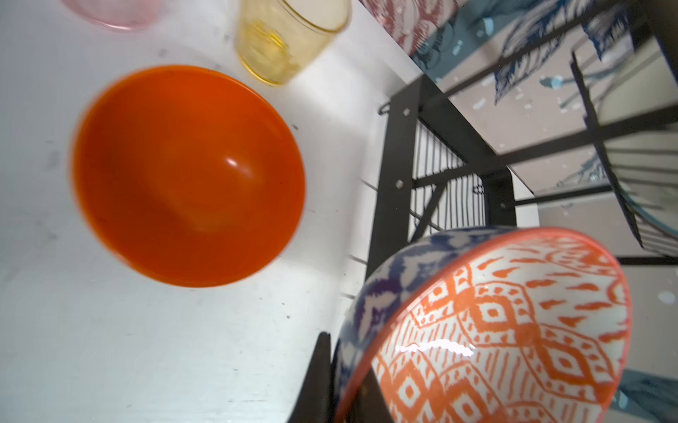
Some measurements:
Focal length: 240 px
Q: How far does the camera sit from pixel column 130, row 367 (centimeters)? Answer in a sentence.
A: In camera coordinates, pixel column 130, row 367 has a depth of 14.9 centimeters.
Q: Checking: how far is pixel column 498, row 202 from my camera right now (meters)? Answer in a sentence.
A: The estimated depth of pixel column 498, row 202 from the camera is 0.441 meters.
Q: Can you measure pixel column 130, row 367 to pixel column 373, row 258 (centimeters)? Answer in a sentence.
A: Pixel column 130, row 367 and pixel column 373, row 258 sit about 19.5 centimeters from each other.
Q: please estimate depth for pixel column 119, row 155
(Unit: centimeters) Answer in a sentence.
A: The distance between the lens and pixel column 119, row 155 is 11.8 centimeters.
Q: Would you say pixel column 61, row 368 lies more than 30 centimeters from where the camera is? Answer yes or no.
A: No.
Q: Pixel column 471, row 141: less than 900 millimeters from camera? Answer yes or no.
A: Yes.
